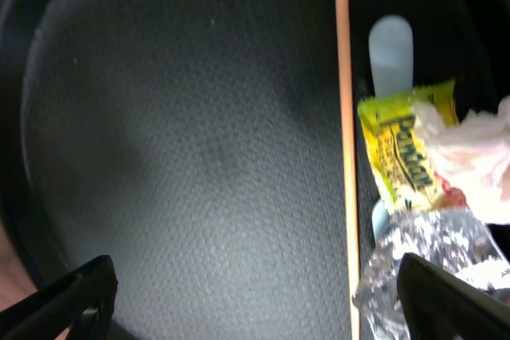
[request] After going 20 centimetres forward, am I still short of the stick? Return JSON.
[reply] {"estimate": false}
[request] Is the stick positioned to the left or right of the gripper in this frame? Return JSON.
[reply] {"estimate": "right"}
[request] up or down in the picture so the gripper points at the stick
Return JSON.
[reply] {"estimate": "up"}
